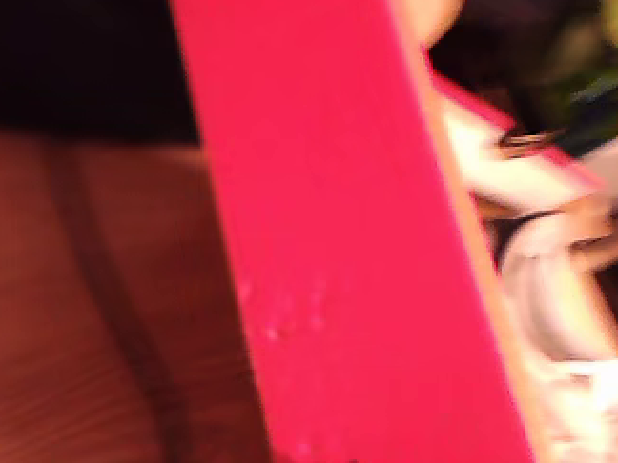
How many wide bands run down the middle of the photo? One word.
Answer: One
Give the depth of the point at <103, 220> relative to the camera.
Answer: 35.8 cm
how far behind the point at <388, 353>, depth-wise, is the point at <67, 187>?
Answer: 22.2 cm
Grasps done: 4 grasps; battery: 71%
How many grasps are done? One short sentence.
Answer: 4 grasps are done.
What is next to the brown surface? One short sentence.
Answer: A bright pinkish-red band is next to the brown surface.
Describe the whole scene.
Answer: A wide, bright pinkish-red band with a pale orange edge runs down the middle of a blurry close-up. To its left is a reddish-brown wood-like surface with a dark area above it. To its right are blurry white, red and dark shapes.
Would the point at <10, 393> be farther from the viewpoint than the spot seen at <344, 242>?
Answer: yep
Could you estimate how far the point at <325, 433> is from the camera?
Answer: 13.3 cm
